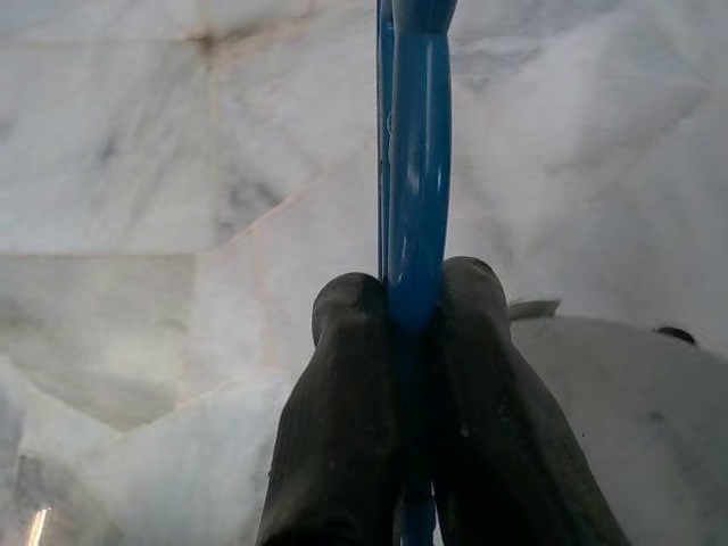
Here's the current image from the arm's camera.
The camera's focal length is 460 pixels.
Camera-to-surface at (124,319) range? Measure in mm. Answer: 654 mm
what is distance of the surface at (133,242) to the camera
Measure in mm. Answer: 654 mm
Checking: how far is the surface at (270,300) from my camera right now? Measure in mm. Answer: 645 mm
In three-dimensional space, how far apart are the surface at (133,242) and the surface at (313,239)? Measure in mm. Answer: 262 mm
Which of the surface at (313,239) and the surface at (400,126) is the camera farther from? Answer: the surface at (313,239)
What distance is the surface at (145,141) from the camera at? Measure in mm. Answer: 657 mm
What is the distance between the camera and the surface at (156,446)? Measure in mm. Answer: 651 mm
